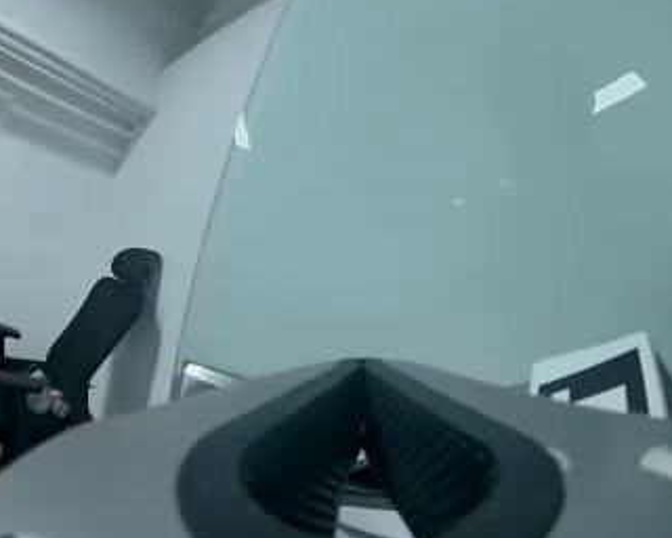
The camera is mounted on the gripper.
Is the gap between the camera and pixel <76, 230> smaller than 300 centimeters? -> yes
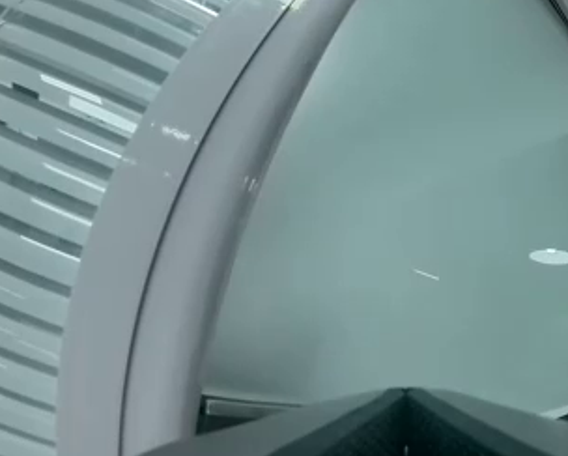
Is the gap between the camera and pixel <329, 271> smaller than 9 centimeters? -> no
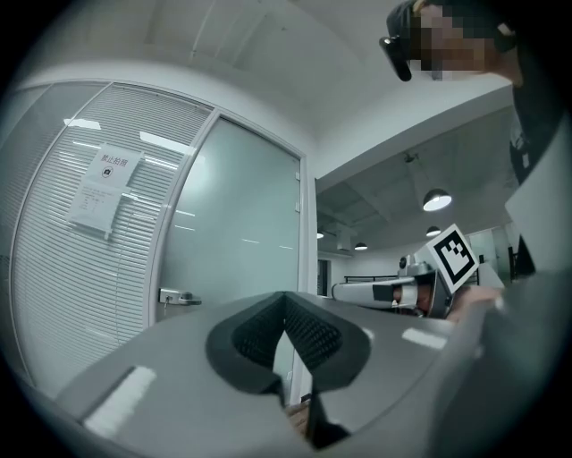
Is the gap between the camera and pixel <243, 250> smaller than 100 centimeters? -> yes
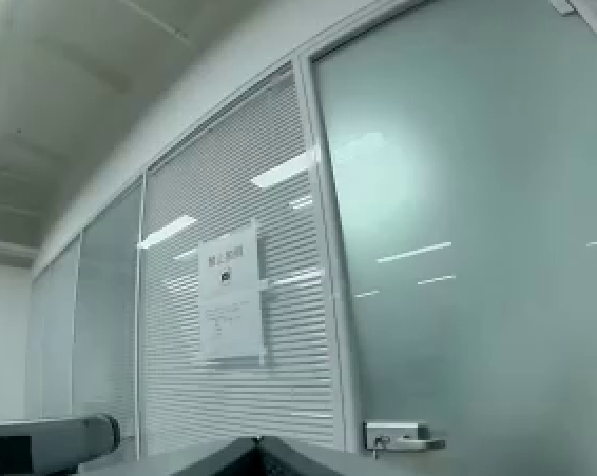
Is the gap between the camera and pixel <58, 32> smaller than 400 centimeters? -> yes
